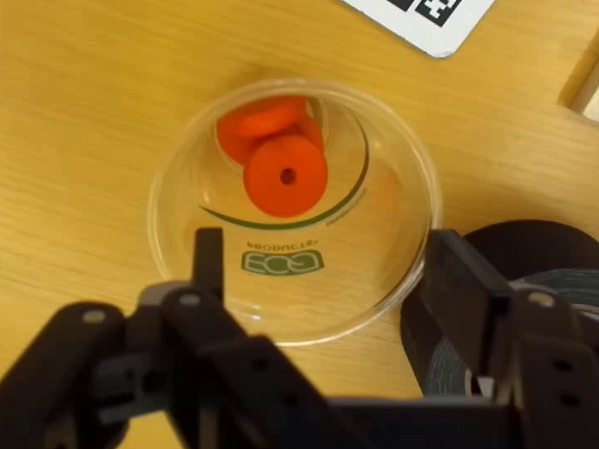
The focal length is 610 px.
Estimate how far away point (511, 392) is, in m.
0.098
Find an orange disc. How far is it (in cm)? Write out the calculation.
Location: (285, 170)
Opposite edges: (244, 176), (327, 176)
Size in pixels = 327 − 244 = 83 px
Physical size ≈ 3.7 cm
Distance = focal length × physical size ÷ size in pixels = 610 × 3.7 ÷ 83 = 27.2 cm
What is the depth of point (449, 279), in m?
0.151
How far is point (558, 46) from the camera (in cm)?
27.8
